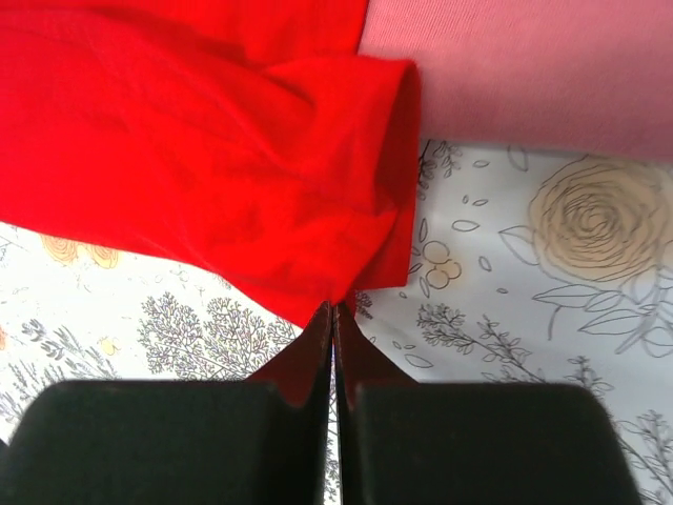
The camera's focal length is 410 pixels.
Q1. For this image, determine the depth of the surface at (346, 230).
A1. about 15.0 centimeters

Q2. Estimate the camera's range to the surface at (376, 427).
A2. about 3.2 centimeters

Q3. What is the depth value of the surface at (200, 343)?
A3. about 21.8 centimeters

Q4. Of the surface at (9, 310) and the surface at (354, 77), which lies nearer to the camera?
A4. the surface at (354, 77)

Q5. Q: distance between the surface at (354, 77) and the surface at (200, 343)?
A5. about 16.2 centimeters

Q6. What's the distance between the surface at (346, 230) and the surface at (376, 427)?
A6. about 12.0 centimeters

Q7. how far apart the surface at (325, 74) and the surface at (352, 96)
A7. about 1.2 centimeters

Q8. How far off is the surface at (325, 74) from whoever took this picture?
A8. about 11.4 centimeters

